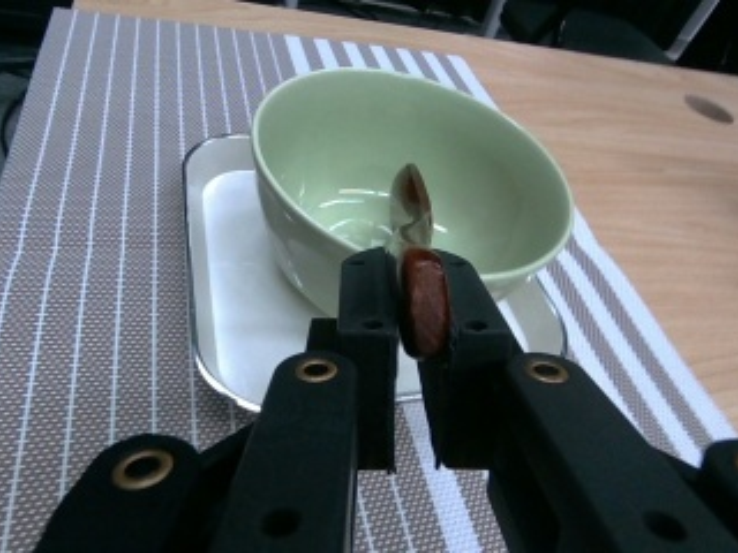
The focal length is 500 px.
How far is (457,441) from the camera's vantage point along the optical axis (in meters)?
0.082

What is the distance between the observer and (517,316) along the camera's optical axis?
0.778ft

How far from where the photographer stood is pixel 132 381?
173 millimetres

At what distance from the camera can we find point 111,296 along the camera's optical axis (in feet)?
0.633

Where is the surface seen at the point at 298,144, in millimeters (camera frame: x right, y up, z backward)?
(-30, 56, -212)

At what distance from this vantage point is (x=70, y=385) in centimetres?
16.6

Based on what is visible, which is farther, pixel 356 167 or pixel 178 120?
pixel 178 120

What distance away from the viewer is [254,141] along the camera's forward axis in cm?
16.5

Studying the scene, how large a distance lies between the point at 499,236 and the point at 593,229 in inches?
4.84

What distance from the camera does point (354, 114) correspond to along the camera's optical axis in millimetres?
224

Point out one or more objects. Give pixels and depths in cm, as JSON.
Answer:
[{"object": "wooden spoon", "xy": [425, 302], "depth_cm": 8.3}, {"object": "green bowl", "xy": [513, 190], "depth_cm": 21.6}]

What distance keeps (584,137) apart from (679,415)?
23.3cm

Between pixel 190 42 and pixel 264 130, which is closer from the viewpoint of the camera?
pixel 264 130

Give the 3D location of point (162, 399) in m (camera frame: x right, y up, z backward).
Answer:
(-0.072, -0.043, -0.171)

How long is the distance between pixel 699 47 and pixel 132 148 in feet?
4.561

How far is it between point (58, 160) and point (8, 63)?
132.8 cm

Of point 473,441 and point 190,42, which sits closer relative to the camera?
point 473,441

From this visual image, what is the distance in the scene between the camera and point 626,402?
0.732ft
